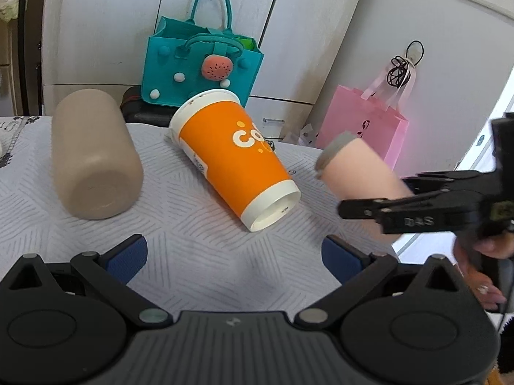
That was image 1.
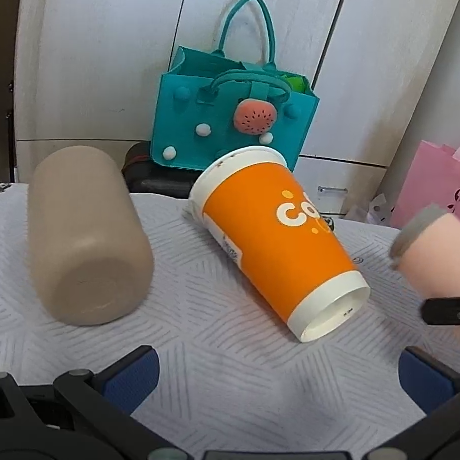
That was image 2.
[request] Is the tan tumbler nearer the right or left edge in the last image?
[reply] Left.
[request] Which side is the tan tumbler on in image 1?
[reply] Left.
